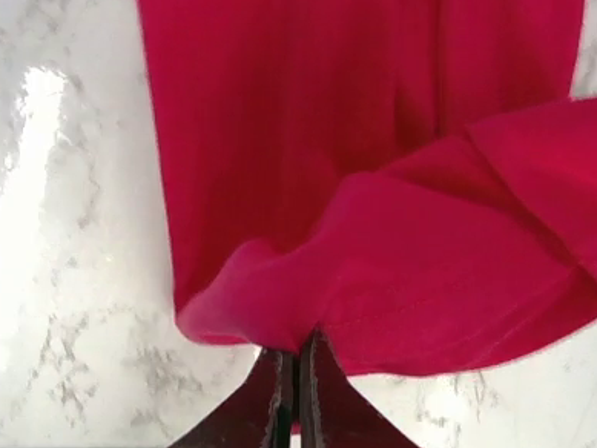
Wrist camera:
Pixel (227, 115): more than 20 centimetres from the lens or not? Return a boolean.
True

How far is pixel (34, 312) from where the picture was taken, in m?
0.274 metres.

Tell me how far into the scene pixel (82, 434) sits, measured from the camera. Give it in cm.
29.0 centimetres.

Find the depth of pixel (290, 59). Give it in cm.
27.6 centimetres.

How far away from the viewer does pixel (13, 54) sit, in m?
0.254 metres.

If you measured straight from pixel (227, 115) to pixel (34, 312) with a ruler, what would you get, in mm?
126 millimetres.

